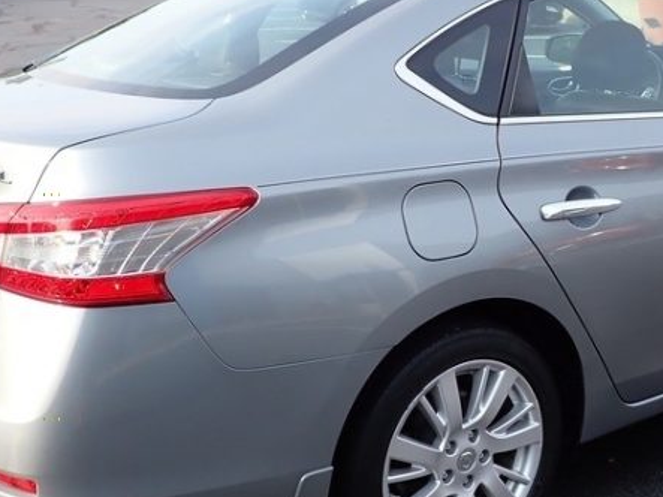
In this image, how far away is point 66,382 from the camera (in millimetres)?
2394

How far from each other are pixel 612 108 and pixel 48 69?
1.72 m

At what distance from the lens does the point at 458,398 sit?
2823mm

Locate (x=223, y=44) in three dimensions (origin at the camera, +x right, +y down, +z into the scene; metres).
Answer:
(-0.31, -0.60, 3.20)

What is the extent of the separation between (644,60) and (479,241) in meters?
1.04

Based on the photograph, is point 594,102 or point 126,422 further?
point 594,102

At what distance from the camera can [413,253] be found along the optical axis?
2.62 meters

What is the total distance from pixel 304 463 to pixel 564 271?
86 centimetres

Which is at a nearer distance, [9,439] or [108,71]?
[9,439]

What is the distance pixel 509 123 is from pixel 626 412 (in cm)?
100

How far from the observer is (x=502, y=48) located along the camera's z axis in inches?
117

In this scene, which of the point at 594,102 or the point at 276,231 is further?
the point at 594,102

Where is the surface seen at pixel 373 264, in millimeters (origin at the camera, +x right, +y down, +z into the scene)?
(101, 37, 2568)

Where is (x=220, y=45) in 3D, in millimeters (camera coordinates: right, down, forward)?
(-319, -592, 3197)

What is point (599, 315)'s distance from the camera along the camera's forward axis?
3.00 m

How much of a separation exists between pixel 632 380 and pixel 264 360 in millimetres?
1268

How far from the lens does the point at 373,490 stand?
108 inches

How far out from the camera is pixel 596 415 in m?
3.16

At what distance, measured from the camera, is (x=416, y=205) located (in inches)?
104

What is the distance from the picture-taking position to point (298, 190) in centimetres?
252

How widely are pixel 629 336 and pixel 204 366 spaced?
1.32m
